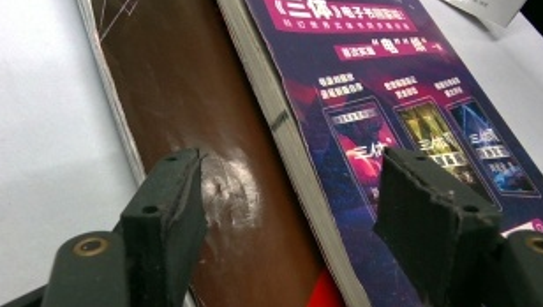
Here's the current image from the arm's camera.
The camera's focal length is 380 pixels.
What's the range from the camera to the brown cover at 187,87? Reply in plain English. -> Estimated at 6.4 in.
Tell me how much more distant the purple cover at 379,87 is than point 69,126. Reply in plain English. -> I'd say 2.6 in.
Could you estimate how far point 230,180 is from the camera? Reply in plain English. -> Around 5.9 in.
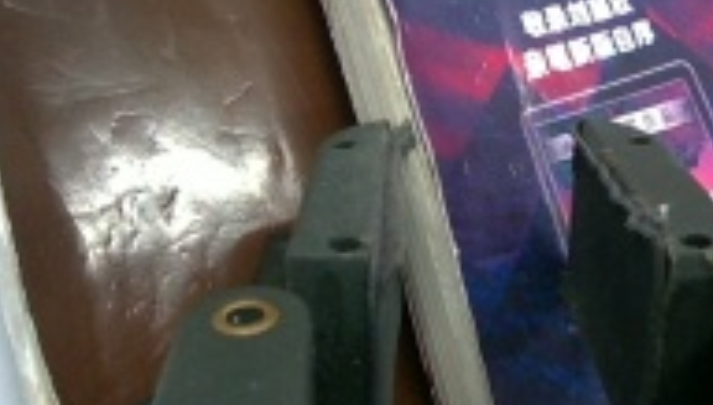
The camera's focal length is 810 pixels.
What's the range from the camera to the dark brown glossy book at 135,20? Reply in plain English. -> Estimated at 4.5 in.
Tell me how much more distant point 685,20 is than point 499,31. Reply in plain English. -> I'd say 1.2 in.
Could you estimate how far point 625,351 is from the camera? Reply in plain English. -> Around 3.1 in.
